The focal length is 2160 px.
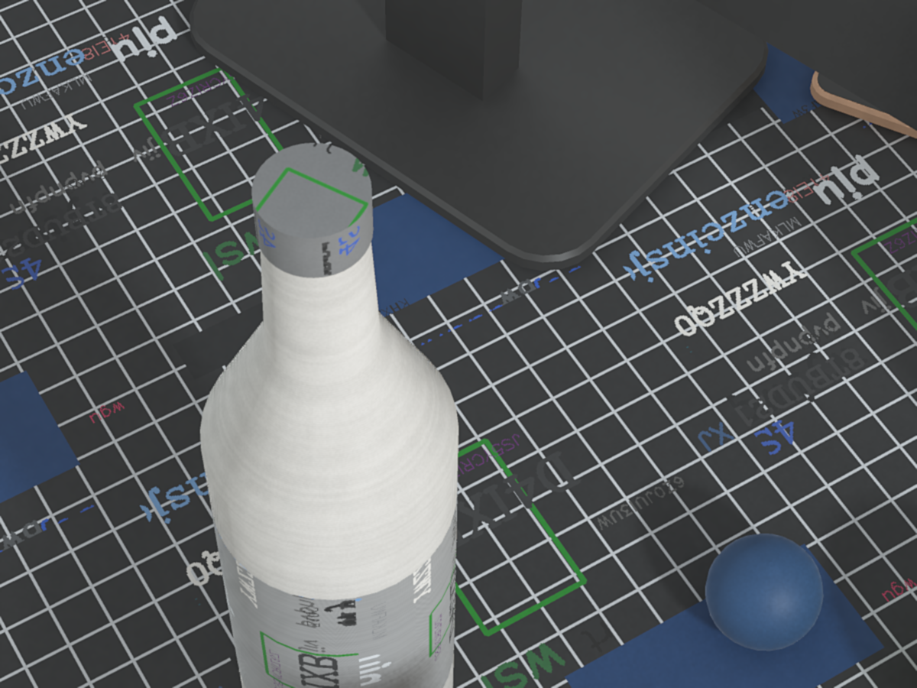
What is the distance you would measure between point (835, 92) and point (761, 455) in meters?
0.184

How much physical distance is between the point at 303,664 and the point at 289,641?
0.047ft

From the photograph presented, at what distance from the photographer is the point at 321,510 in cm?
60.8

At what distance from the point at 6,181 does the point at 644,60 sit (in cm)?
28.1

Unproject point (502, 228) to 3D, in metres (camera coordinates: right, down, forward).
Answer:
(0.018, -0.048, 0.895)

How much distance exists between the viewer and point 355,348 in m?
0.578

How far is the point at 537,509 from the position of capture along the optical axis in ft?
2.734

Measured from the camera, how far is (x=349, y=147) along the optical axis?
0.921 meters

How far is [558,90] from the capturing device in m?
0.936

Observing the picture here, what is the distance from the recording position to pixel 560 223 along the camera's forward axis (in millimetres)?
897

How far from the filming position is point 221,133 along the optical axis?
0.934 m

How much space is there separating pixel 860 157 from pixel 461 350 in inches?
7.88

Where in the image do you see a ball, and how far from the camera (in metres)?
(764, 592), 0.770 metres

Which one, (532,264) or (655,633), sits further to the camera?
(532,264)

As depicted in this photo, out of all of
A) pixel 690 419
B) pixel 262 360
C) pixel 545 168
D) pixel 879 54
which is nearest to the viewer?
pixel 262 360

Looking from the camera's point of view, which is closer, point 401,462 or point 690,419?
point 401,462

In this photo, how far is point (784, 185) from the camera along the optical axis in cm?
92.2

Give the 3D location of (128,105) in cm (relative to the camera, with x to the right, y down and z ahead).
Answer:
(-14.4, -10.4, 94.2)
